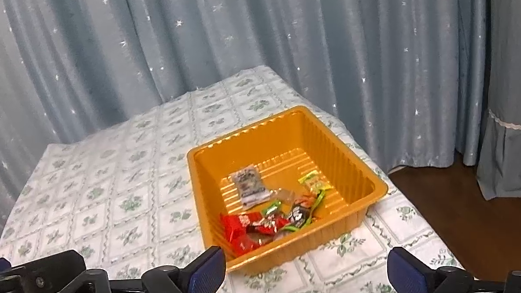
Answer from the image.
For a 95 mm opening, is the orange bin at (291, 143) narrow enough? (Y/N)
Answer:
N.
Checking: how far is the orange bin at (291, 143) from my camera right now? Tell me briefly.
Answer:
Somewhere near 571 mm.
